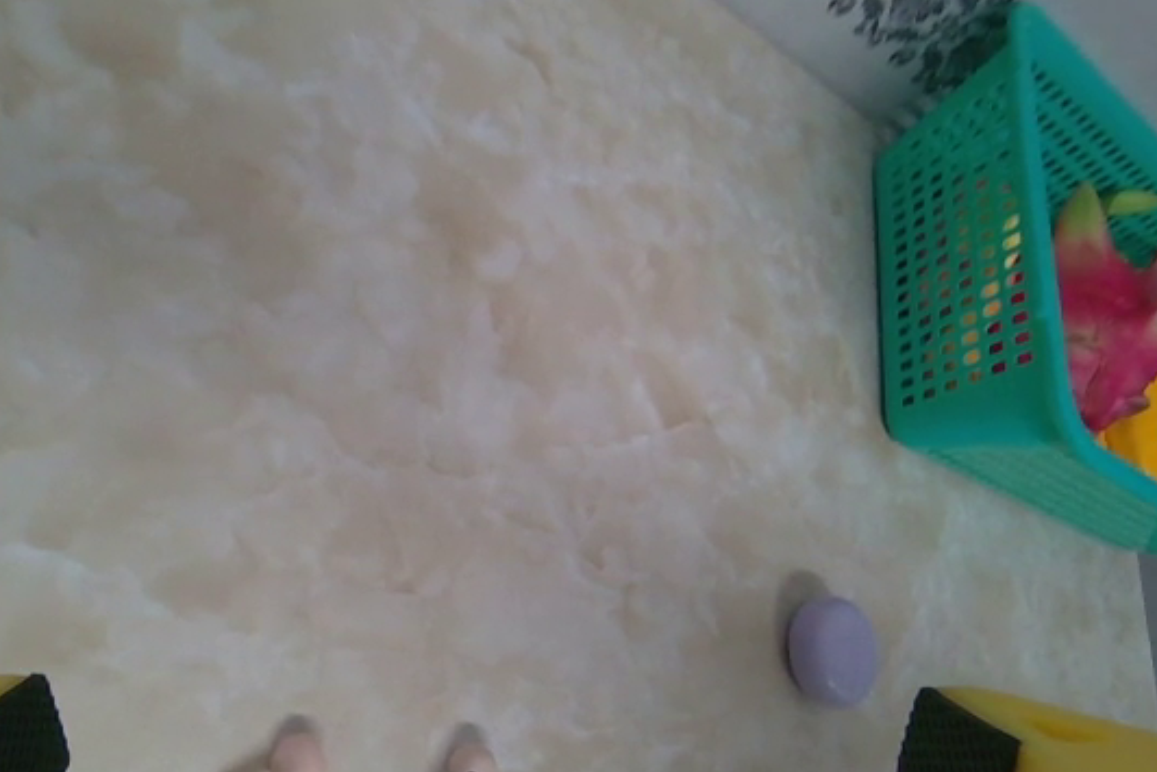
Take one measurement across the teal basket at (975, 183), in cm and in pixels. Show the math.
Physical size ≈ 27.4 cm
Edge pixels: (1029, 7), (1029, 503)
Size in the image = 503 − 7 = 496 px
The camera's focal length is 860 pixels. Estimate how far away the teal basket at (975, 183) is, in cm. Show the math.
Depth = focal length × physical size ÷ size in the image = 860 × 27.4 ÷ 496 = 47.5 cm
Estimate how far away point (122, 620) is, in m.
0.237
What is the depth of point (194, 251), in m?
0.272
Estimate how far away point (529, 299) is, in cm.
34.9
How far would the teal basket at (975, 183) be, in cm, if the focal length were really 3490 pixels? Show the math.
Depth = focal length × physical size ÷ size in the image = 3490 × 27.4 ÷ 496 = 192.8 cm
